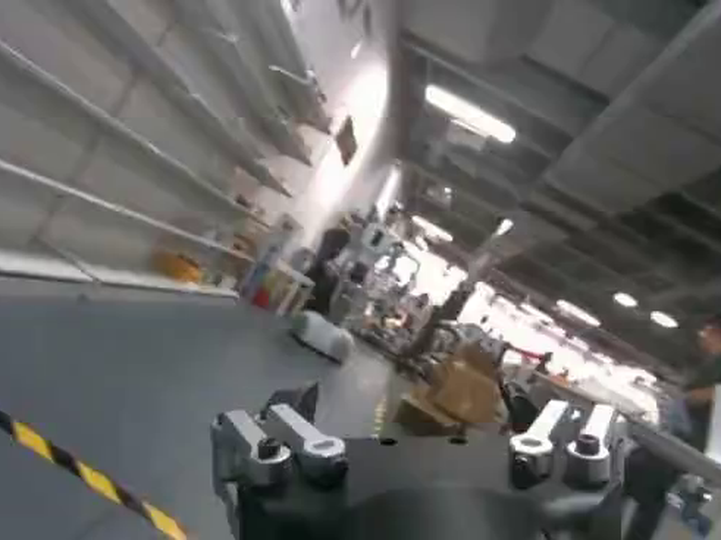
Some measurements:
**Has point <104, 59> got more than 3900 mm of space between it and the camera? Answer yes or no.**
no

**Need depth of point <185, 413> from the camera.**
175.9 cm

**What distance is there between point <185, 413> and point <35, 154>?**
121.9 cm

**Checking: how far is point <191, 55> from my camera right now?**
255.9 cm

